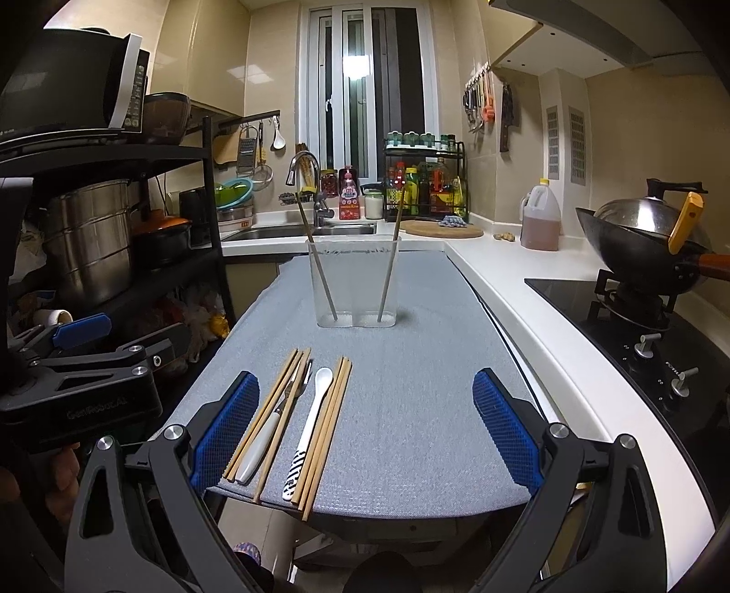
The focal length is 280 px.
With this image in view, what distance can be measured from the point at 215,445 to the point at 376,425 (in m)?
0.244

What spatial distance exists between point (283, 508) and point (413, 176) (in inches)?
52.43

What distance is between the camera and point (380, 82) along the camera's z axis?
3.969ft

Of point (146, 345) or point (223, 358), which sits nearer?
point (146, 345)

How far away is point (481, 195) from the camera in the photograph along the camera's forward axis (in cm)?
106.2

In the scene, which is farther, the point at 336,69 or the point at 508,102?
the point at 336,69

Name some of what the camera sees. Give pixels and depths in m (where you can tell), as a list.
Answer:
- stove (639, 329)
- white-handled fork (274, 415): 0.285 m
- white spoon (310, 420): 0.289 m
- clear plastic holder (356, 285)

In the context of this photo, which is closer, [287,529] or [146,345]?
[146,345]

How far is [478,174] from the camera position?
1.058 meters

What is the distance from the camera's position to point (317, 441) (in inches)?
10.31

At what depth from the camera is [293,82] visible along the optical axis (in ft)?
3.766

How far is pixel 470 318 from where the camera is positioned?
49.6 centimetres

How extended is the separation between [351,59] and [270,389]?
1.694 m

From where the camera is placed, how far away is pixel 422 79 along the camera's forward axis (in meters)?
1.173

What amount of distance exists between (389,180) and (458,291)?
0.858 m

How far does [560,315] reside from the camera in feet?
1.273

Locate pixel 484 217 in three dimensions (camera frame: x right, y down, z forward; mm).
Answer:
(499, -341, 1061)

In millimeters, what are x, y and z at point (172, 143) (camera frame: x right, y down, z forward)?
(-609, -490, 626)
